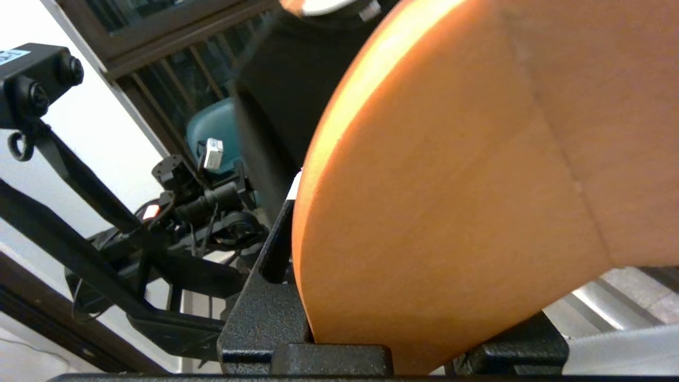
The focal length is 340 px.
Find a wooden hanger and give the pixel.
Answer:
[477,159]

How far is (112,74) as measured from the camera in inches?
48.84

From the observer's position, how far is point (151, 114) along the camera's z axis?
4.439 feet

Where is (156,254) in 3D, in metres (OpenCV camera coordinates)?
(-0.194, 0.066, 0.357)

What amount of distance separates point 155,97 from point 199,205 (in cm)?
96.6

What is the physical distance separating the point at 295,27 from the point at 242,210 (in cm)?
34.1

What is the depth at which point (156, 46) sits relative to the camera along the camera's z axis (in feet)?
4.258

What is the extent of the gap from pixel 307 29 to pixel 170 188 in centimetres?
35.2

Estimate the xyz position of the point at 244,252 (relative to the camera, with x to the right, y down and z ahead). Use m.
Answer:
(-0.184, 0.115, 0.649)

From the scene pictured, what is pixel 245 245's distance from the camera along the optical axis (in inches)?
25.47

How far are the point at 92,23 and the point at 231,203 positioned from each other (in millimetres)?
1085

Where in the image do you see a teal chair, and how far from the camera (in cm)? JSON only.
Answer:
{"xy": [212, 127], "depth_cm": 139.8}

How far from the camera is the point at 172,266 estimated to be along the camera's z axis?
363 millimetres

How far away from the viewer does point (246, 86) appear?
0.439 metres

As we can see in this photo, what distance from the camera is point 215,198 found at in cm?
60.4

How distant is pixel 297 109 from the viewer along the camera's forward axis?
1.492 feet
